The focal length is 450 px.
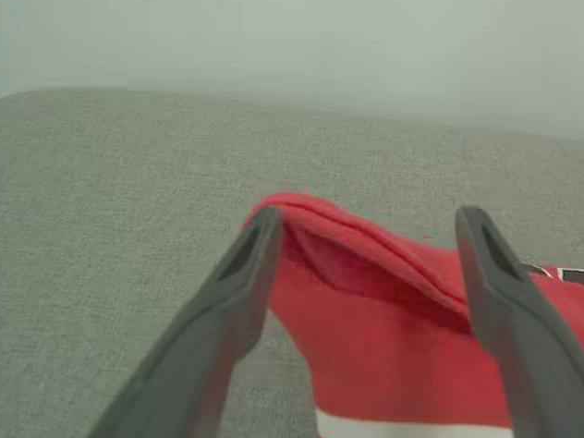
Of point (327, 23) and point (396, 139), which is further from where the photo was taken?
point (327, 23)

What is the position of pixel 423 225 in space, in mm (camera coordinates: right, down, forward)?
(74, 4, 250)

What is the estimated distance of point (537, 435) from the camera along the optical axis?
6.1 cm

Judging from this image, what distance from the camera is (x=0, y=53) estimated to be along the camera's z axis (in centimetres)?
52.7

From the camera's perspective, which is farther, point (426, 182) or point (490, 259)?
point (426, 182)

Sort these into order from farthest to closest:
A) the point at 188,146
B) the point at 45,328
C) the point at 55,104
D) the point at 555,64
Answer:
the point at 555,64
the point at 55,104
the point at 188,146
the point at 45,328

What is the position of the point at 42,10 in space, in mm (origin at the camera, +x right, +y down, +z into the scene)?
(-255, -214, 476)

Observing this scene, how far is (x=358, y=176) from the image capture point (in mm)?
281

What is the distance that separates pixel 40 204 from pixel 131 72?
0.286 m

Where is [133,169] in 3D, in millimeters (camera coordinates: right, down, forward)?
(-97, -31, 293)

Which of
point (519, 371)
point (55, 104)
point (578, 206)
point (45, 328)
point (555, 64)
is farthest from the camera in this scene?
point (555, 64)

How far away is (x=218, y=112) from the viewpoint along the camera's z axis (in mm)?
342

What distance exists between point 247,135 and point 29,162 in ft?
0.445

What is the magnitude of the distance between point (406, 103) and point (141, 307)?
0.359m

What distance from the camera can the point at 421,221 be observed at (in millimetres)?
253

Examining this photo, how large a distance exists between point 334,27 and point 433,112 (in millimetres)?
145

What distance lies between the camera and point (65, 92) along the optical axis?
370mm

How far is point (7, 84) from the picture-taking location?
22.01 inches

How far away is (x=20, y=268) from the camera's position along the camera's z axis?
246 mm

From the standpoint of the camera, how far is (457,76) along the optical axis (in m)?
0.442

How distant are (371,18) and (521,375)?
1.350 ft

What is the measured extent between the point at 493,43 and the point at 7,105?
422 mm

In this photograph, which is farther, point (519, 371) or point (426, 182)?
point (426, 182)
